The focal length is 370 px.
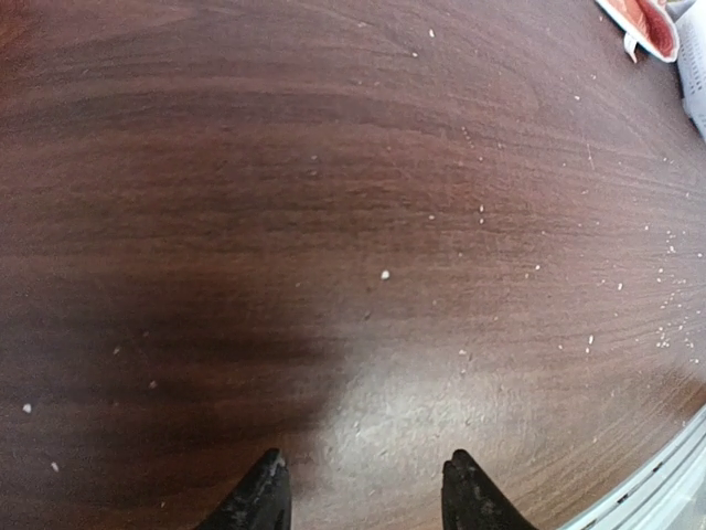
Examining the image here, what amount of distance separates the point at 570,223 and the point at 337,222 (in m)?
0.140

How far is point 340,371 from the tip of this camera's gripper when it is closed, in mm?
43

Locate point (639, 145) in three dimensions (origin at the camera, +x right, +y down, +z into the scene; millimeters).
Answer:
(235, -111, 242)

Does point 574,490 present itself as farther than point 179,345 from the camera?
Yes

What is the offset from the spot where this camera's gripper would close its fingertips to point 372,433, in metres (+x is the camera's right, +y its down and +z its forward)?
(0.003, 0.007, 0.041)

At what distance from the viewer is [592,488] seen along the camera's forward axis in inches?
7.61

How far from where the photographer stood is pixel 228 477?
0.112 meters

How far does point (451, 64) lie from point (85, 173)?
0.168 metres

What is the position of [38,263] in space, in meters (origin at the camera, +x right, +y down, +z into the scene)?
(-0.108, -0.004, 0.091)

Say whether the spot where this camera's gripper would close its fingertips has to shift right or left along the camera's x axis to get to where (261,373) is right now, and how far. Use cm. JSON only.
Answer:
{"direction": "left", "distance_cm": 3.5}

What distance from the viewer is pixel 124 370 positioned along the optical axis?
0.101 meters

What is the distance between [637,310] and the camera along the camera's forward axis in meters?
0.218

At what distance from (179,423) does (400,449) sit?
85 millimetres

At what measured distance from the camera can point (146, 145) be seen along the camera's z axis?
0.353ft

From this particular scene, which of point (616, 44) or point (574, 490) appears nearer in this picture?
point (574, 490)

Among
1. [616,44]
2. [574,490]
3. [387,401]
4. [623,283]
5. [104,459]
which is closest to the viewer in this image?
[104,459]

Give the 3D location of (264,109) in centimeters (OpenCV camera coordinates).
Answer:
(-3.6, -6.1, 12.5)

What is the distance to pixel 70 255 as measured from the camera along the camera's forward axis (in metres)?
0.096

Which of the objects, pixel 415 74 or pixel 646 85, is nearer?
pixel 415 74

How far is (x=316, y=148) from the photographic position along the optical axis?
0.132m

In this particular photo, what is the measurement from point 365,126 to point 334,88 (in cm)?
2.0

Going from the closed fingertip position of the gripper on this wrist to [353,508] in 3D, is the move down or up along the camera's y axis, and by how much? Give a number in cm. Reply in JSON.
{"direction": "down", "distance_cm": 4.0}

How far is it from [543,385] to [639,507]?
226 millimetres

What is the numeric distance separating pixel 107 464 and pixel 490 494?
119mm

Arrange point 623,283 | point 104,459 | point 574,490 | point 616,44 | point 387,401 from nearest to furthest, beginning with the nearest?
point 104,459, point 387,401, point 574,490, point 623,283, point 616,44

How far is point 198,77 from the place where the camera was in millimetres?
115

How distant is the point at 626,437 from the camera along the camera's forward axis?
0.691ft
